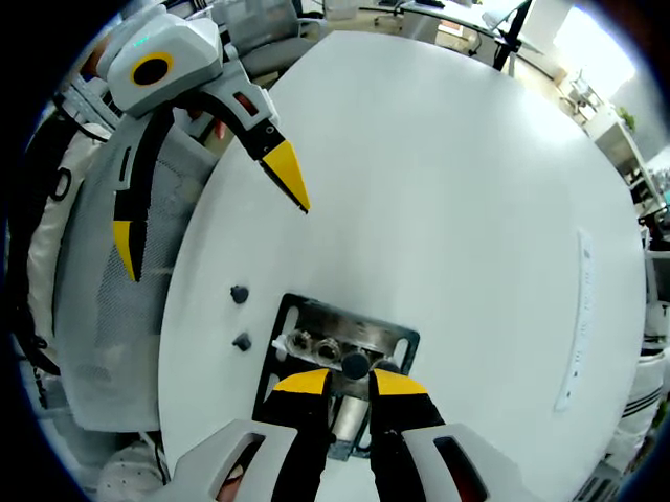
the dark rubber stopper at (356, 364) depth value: 14 centimeters.
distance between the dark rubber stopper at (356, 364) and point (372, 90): 37 centimeters.
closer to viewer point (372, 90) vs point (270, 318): Point (270, 318).
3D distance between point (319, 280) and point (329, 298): 2 centimeters.
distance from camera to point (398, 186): 23 centimeters.
